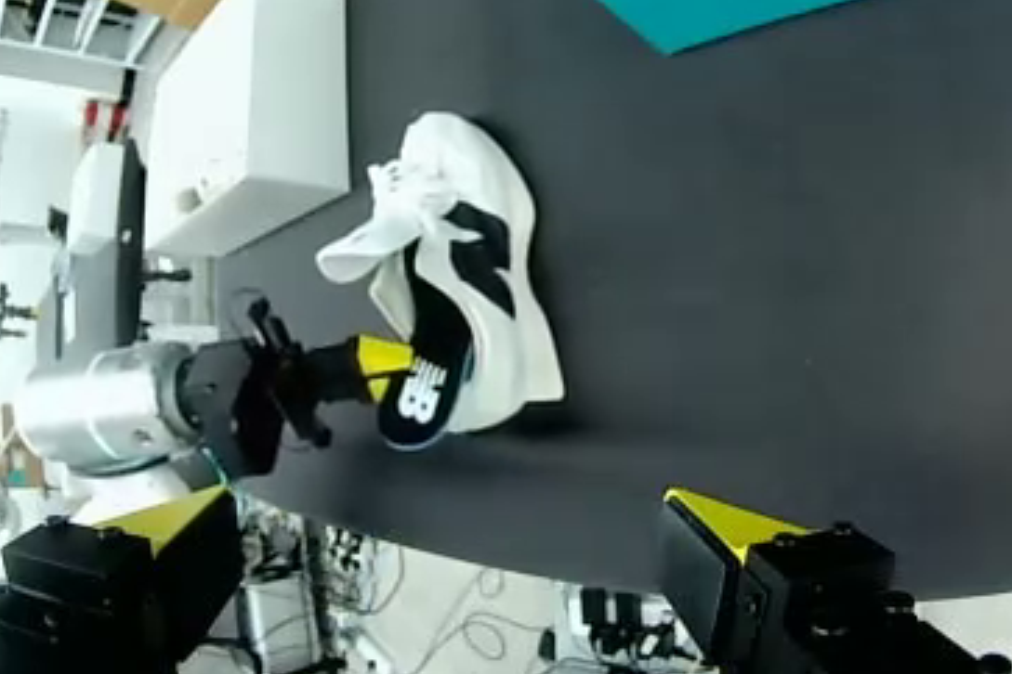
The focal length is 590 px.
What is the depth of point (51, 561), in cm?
7.1
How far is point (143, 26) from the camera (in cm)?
436.1
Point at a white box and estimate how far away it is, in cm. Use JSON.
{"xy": [246, 135], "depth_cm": 59.0}
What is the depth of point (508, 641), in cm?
140.7
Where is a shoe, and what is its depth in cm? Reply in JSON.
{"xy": [439, 246], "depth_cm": 43.8}
